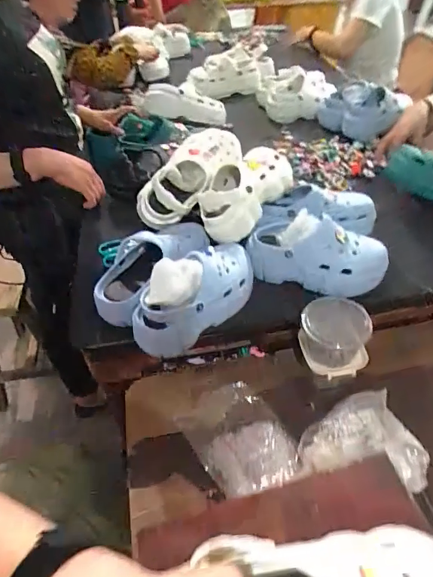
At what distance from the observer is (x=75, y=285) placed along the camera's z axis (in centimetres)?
113.4

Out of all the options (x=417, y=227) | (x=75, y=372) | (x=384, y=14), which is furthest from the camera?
(x=384, y=14)

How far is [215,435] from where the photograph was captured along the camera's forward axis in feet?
2.325

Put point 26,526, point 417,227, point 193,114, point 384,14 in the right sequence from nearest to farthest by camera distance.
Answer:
point 26,526, point 417,227, point 193,114, point 384,14

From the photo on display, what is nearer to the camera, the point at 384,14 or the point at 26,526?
the point at 26,526

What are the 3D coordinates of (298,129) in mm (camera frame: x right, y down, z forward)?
(267, -516, 1358)

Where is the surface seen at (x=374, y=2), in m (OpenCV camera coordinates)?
(0.647, -1.178, 1.716)

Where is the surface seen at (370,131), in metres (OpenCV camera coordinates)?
(0.466, -0.476, 1.266)

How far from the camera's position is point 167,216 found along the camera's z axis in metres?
0.836

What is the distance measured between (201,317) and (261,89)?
3.387 feet

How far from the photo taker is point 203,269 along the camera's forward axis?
681 millimetres

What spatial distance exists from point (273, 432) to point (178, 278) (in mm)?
298

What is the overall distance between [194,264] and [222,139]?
351 millimetres

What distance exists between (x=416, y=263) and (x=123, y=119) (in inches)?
31.98

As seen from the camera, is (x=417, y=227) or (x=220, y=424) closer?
(x=220, y=424)

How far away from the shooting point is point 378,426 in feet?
2.131

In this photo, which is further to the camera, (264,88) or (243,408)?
(264,88)

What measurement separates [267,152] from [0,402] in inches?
47.82

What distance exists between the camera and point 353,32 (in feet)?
5.565

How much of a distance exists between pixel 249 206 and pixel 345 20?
1.881 m

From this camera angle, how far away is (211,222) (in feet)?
2.650

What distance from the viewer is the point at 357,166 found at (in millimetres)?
1115

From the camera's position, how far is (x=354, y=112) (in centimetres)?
125.3
